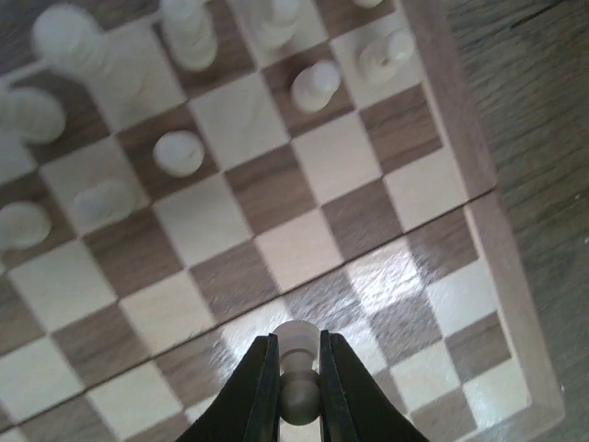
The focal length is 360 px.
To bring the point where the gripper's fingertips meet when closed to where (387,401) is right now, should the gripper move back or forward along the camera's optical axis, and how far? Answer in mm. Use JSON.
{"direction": "back", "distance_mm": 36}

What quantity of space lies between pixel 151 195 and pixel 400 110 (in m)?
0.11

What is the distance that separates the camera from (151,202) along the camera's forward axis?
143mm

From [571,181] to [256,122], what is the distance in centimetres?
18.2

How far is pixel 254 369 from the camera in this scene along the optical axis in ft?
0.23

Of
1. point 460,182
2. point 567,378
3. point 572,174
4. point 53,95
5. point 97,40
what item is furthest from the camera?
point 567,378

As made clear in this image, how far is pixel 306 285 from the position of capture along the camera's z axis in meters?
0.16

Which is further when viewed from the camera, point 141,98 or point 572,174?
point 572,174

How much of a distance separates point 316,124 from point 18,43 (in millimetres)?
111

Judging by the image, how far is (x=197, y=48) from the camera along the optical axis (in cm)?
11.9

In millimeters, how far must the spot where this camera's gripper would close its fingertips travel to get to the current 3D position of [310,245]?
67

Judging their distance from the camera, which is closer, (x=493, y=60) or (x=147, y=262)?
(x=147, y=262)

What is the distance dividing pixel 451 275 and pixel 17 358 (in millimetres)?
191

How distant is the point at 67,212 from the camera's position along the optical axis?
0.455 ft

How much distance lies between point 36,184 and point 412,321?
0.17 metres

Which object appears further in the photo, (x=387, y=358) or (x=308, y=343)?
(x=387, y=358)

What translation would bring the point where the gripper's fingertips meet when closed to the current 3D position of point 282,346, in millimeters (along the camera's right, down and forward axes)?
(-5, -1, 5)

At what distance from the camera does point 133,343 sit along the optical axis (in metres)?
0.15

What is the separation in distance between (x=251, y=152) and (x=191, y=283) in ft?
0.20

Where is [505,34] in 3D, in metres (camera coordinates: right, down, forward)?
(0.105, -0.096, 0.181)

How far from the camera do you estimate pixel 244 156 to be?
146 mm

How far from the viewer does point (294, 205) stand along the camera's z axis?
153mm

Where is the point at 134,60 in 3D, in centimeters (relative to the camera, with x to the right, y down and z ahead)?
(-6.1, -6.1, 13.4)

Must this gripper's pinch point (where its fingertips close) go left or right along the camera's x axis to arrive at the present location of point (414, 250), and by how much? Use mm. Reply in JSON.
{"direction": "right", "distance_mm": 53}

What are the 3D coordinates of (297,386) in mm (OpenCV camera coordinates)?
(0, 38, 83)

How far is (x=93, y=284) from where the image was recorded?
14.5 centimetres

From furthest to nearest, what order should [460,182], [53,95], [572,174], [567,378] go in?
[567,378]
[572,174]
[460,182]
[53,95]
